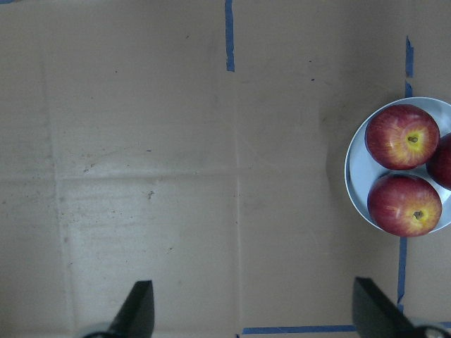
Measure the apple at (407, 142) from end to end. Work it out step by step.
Real span ≈ 7.7 cm
Endpoints: (378, 113), (426, 161)
Span in pixels = √((426 - 378)² + (161 - 113)²) = 68 px
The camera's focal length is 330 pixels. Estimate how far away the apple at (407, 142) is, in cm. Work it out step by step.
Distance = focal length · real span / span in pixels = 330 · 7.7 / 68 = 37.4 cm
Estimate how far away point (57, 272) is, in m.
0.47
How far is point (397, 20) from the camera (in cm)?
42.0
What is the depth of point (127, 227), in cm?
45.9
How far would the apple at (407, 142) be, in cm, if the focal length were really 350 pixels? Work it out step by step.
Distance = focal length · real span / span in pixels = 350 · 7.7 / 68 = 39.6 cm
